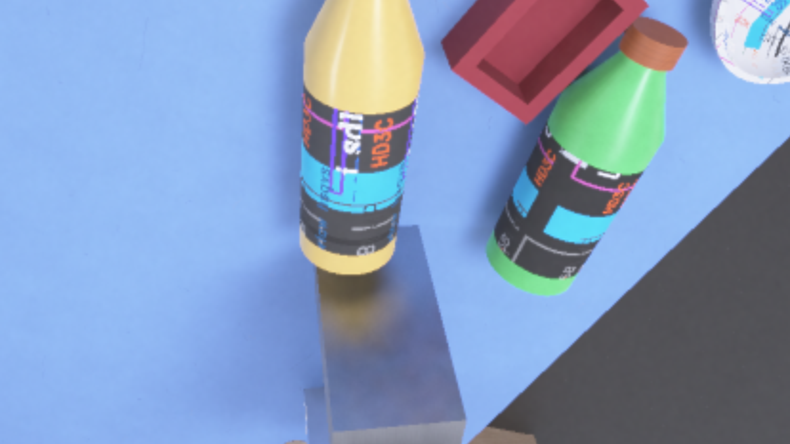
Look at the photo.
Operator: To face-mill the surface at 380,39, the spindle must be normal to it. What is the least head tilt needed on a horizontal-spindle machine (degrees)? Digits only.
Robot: 65
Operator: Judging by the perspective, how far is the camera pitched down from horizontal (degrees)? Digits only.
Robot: 47
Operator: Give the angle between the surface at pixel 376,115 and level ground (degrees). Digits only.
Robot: 8
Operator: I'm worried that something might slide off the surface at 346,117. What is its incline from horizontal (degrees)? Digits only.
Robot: 21
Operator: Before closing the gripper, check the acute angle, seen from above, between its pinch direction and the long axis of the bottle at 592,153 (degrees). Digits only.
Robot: 76
